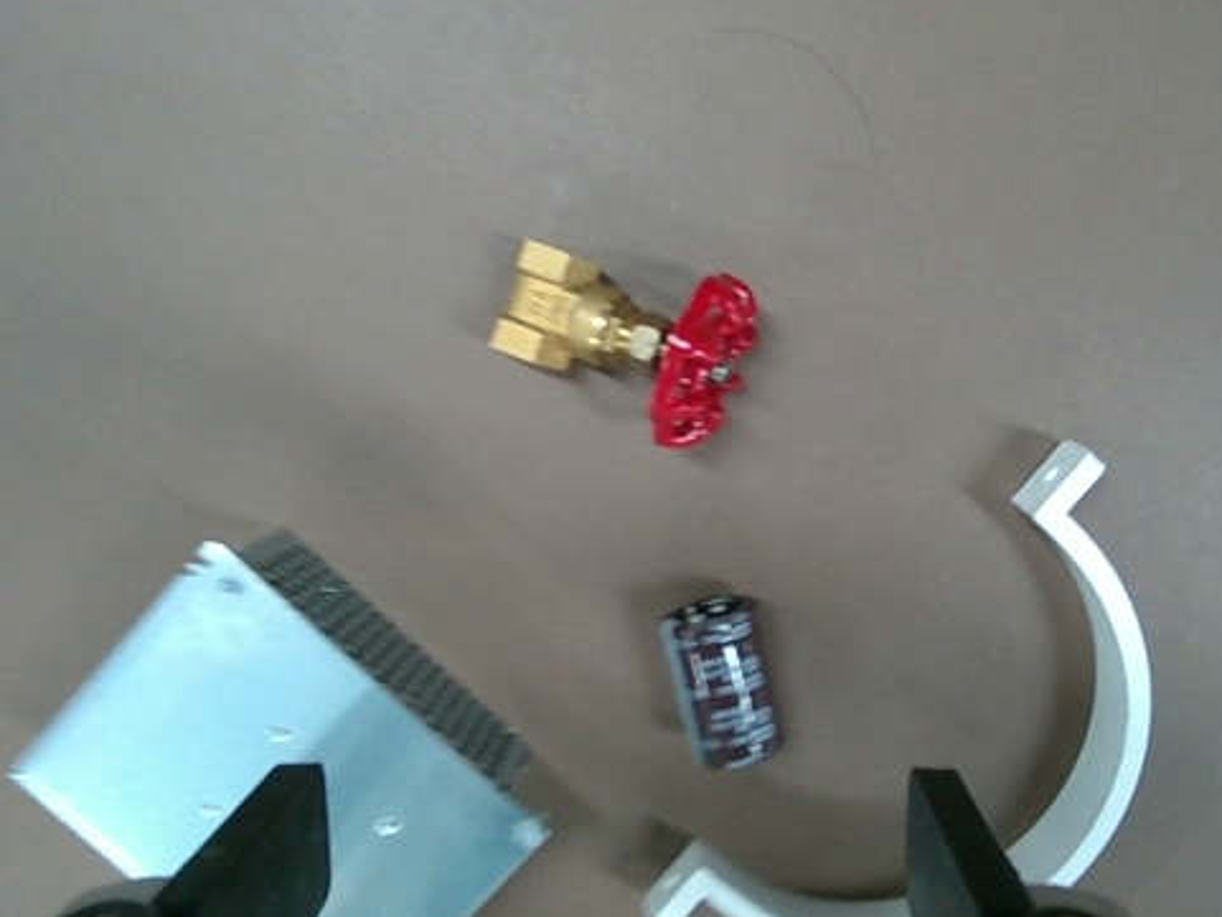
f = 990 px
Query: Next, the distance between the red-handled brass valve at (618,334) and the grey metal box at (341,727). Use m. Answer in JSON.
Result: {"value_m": 0.140}
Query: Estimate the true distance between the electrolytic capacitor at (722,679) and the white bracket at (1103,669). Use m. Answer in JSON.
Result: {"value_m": 0.122}
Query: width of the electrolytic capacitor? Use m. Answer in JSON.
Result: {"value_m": 0.028}
